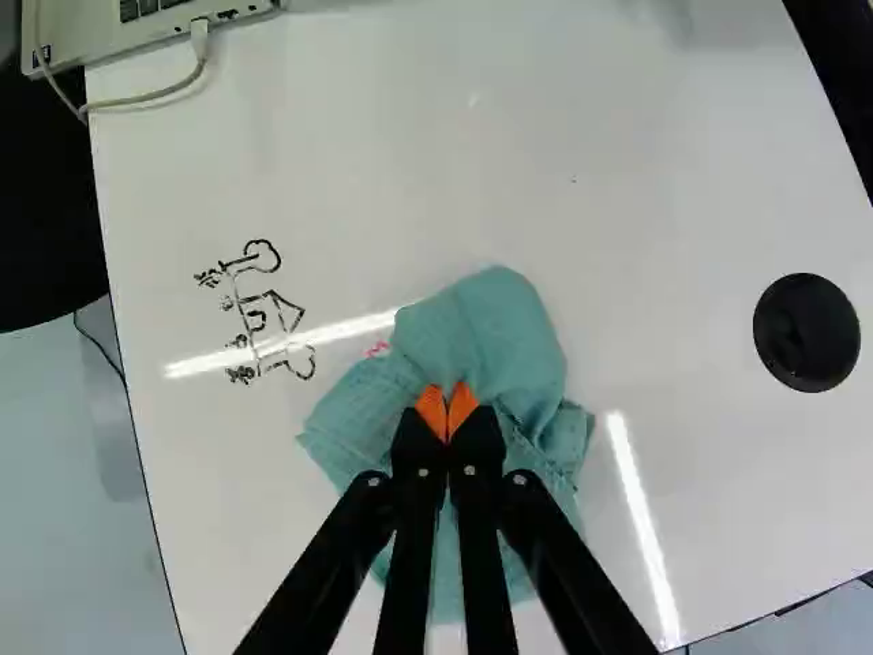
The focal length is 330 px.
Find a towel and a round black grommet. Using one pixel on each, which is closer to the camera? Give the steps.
Towel: at (493, 335), depth: about 20.6 cm
Round black grommet: at (806, 332), depth: about 23.9 cm
Compare the depths: 20.6 < 23.9
Answer: towel
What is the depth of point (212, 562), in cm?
22.2
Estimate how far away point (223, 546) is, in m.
0.223
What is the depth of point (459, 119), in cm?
25.3
